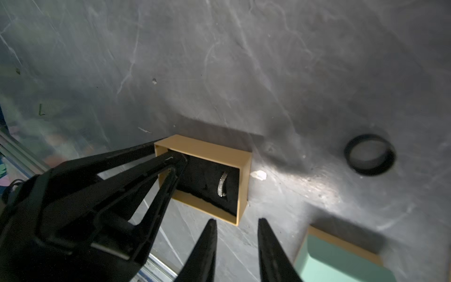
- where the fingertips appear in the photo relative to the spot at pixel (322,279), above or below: above
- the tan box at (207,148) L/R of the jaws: left
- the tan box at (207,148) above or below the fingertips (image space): above
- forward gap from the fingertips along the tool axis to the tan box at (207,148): 5.0 centimetres
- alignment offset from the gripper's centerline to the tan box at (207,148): left 2.1 centimetres, up 2.2 centimetres
